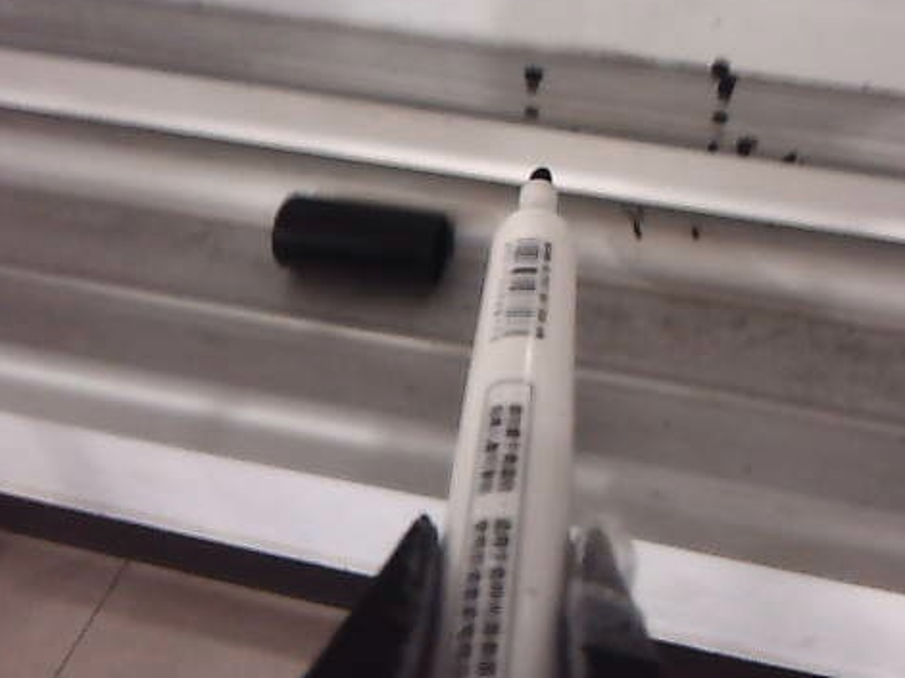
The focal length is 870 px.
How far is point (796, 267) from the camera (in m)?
0.170
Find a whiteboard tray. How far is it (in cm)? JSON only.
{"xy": [875, 390], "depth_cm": 15.2}
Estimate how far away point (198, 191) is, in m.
0.188
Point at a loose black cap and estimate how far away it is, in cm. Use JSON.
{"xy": [360, 235], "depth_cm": 17.1}
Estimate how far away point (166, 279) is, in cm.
17.2
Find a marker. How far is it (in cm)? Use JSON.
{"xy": [512, 431], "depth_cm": 10.8}
